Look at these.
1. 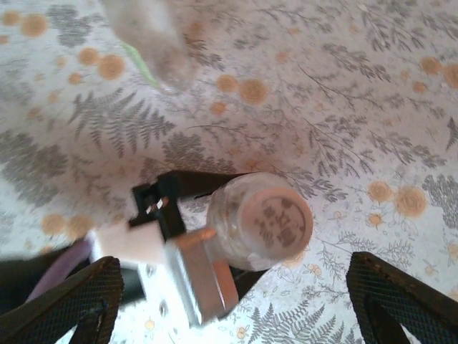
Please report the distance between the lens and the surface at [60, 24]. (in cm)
It's about 42.8 centimeters away.
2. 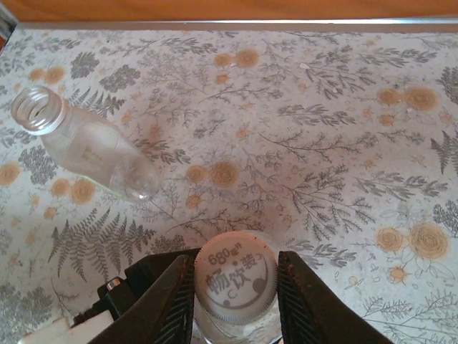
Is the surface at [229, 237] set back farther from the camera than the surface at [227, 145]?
No
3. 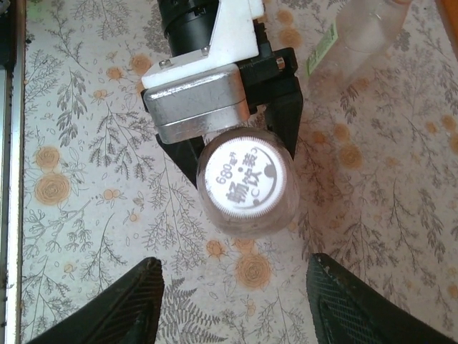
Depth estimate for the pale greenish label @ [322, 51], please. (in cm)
About 35.1 centimeters from the camera.
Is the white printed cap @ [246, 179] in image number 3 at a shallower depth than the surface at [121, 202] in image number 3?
Yes
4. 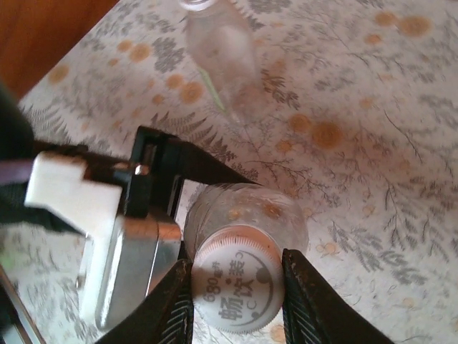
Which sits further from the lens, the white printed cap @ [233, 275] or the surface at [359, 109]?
It would be the surface at [359, 109].
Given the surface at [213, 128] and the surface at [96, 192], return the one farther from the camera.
It would be the surface at [213, 128].
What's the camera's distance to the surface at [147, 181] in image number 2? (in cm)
The depth is 37.8 centimeters.
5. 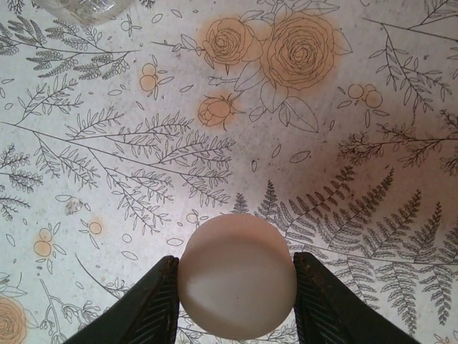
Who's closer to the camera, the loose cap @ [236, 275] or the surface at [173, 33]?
The loose cap @ [236, 275].
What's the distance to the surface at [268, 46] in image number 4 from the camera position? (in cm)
43.2 centimeters from the camera.
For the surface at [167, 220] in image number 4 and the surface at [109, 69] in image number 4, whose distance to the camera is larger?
Probably the surface at [109, 69] in image number 4.
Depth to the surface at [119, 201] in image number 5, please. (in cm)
I'd estimate 17.5 centimeters.
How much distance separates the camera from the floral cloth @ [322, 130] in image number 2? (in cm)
It's 38.9 centimeters away.
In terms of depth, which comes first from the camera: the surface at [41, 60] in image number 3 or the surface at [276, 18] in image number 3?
The surface at [41, 60] in image number 3 is nearer.
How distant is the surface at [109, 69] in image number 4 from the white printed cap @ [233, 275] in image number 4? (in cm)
Roughly 52.1 centimeters.
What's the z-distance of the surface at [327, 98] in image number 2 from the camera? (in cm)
Roughly 40.6 centimeters from the viewpoint.
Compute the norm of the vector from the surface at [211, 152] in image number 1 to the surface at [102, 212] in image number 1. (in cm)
Approximately 16.9 centimeters.
